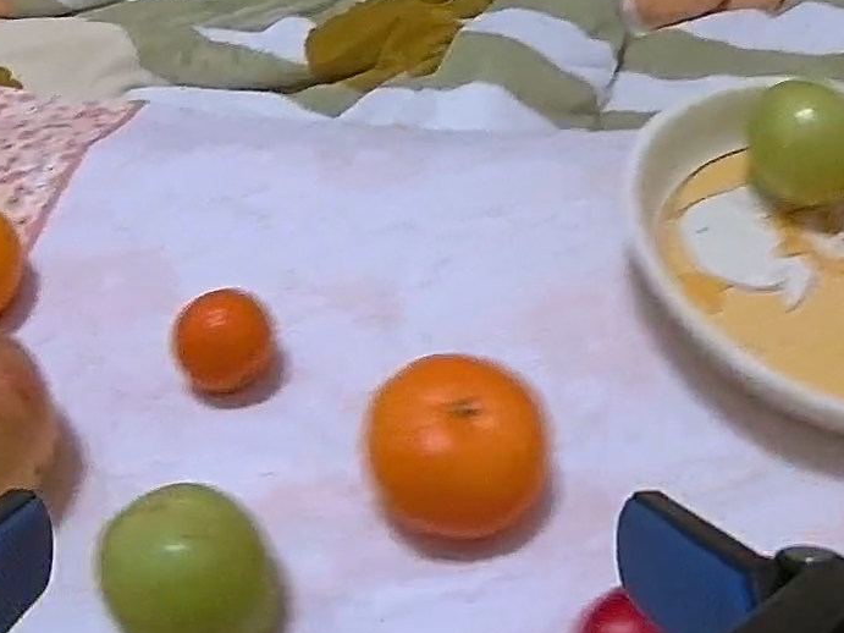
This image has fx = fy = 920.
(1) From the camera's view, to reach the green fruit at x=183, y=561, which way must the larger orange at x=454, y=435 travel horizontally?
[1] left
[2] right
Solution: 1
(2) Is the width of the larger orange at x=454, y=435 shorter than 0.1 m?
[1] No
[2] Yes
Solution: 2
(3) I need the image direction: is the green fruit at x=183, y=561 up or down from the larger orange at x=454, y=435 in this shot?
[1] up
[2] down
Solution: 2
